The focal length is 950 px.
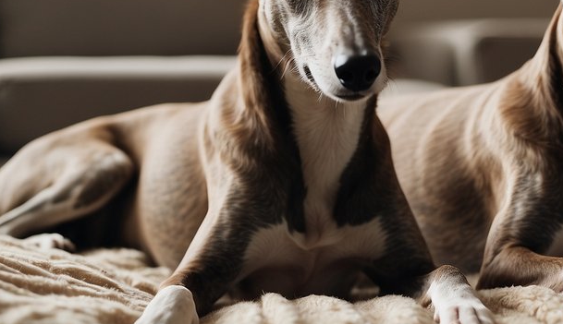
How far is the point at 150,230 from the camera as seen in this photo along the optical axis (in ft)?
7.14

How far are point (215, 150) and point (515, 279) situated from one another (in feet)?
2.05

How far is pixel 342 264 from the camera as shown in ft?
5.94

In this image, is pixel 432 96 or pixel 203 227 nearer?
pixel 203 227

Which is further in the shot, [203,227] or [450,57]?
[450,57]

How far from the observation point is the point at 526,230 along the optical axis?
1.73m

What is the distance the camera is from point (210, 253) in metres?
1.69

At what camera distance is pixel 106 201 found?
7.60 feet

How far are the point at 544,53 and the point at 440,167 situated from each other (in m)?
0.38

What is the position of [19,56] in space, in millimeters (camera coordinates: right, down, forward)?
(-1117, -456, 4222)

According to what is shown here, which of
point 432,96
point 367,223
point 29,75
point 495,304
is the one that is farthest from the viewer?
point 29,75

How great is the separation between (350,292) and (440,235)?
29 cm

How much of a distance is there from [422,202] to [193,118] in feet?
1.81

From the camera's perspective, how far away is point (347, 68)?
1494mm

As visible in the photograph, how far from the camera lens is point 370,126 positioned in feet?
5.95

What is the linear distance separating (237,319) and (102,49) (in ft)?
9.85

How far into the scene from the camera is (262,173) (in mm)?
1752

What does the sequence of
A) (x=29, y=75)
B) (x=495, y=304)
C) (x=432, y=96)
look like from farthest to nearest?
1. (x=29, y=75)
2. (x=432, y=96)
3. (x=495, y=304)

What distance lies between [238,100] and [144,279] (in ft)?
1.30

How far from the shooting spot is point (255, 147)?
1.77m

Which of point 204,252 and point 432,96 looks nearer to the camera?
point 204,252

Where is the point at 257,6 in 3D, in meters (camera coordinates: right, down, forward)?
(-0.05, -0.30, 1.84)

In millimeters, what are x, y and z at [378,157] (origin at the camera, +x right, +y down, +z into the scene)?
(188, -9, 1828)
